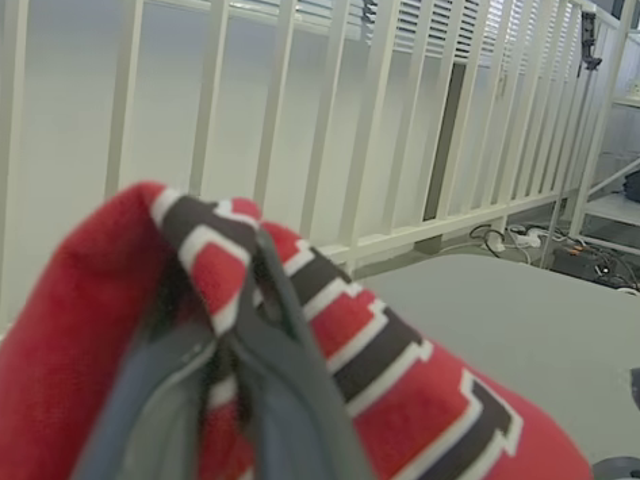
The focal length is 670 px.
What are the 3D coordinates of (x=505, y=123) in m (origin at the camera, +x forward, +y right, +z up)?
(2.828, 0.742, 0.479)

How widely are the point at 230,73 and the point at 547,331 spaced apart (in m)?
0.775

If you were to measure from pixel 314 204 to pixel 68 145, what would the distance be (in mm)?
741

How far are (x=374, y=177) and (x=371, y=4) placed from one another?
49.3 cm

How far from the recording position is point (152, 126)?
50.01 inches

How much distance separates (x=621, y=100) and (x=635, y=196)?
1.774ft

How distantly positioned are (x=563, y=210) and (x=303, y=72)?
2.415 meters

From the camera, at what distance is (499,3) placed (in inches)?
97.80

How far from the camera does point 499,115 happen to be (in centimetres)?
277.9

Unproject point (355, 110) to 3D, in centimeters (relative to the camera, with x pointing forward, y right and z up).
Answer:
(183.4, 9.4, 35.8)

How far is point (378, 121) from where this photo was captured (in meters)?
1.892

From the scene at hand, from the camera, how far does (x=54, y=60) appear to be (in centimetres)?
103.3

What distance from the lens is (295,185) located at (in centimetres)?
167.8

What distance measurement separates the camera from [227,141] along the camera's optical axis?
1403 mm

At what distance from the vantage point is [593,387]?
828 millimetres

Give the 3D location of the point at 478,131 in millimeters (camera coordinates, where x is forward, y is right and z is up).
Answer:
(2622, 590, 416)

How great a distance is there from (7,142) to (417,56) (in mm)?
1483

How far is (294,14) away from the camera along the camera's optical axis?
139.3 cm
